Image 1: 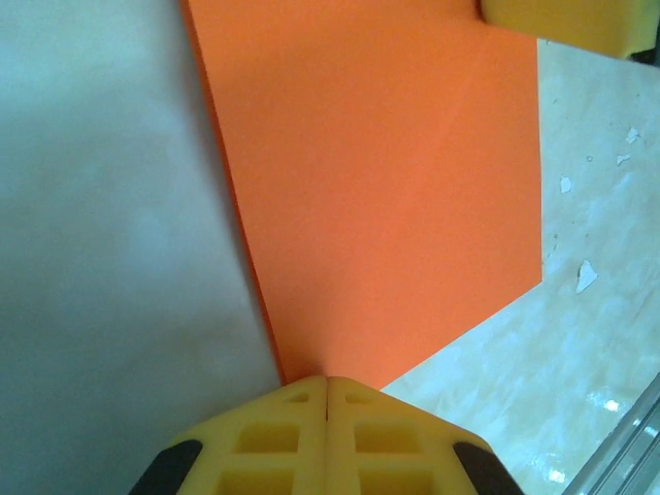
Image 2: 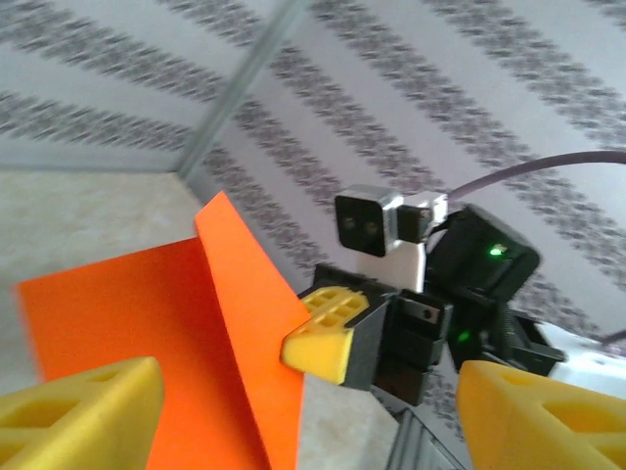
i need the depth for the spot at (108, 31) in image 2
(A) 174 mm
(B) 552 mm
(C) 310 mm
(B)
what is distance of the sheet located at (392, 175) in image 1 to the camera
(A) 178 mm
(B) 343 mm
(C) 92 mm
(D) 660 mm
(C)
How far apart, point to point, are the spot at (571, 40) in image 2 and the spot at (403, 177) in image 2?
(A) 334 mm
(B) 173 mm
(A)
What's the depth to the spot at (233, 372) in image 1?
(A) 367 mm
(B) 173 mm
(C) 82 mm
(C)
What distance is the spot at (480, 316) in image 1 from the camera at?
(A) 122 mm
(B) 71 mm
(A)
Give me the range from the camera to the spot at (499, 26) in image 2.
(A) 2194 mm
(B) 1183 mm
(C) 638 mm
(C)
